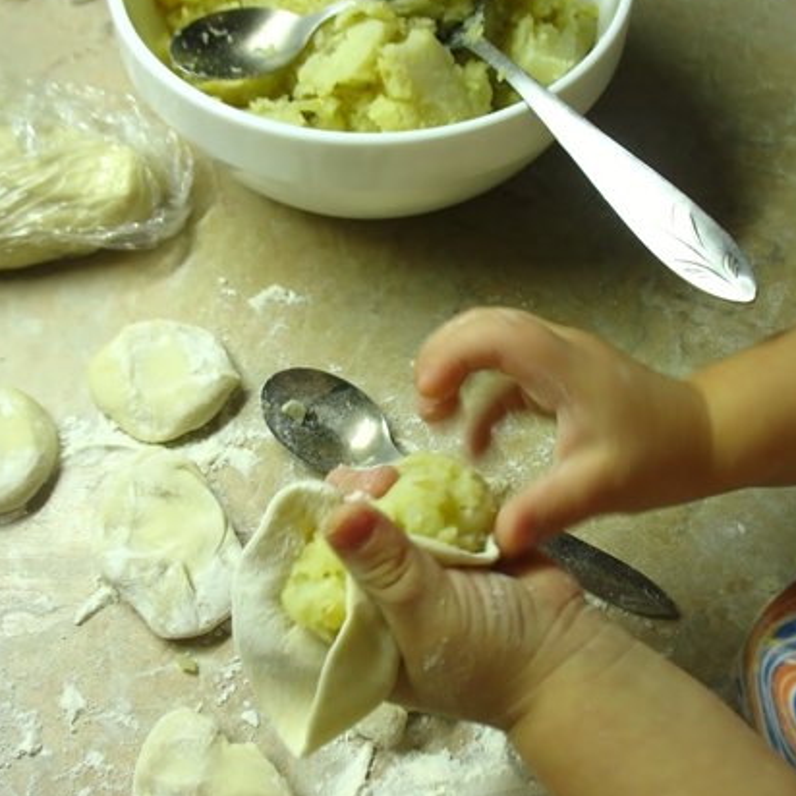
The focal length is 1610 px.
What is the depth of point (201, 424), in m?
0.622
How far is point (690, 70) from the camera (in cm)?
73.3
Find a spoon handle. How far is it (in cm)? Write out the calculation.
Pixel: (632, 190)
Opposite edges: (466, 35), (752, 298)
Apparent size = sqrt((752 - 466)**2 + (298 - 35)**2) = 389 px
True size ~ 13.5 cm
Depth = focal length * true size / apparent size = 1610 * 13.5 / 389 = 55.9 cm
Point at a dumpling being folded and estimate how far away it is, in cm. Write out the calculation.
Pixel: (329, 611)
Opposite edges: (259, 708), (449, 460)
Apparent size = sqrt((449 - 259)**2 + (708 - 460)**2) = 312 px
True size ~ 9.7 cm
Depth = focal length * true size / apparent size = 1610 * 9.7 / 312 = 50.1 cm
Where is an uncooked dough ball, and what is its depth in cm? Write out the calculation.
Pixel: (169, 545)
Opposite edges: (142, 453), (196, 634)
Apparent size = sqrt((196 - 142)**2 + (634 - 453)**2) = 189 px
True size ~ 6.9 cm
Depth = focal length * true size / apparent size = 1610 * 6.9 / 189 = 58.8 cm
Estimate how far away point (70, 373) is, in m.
0.643
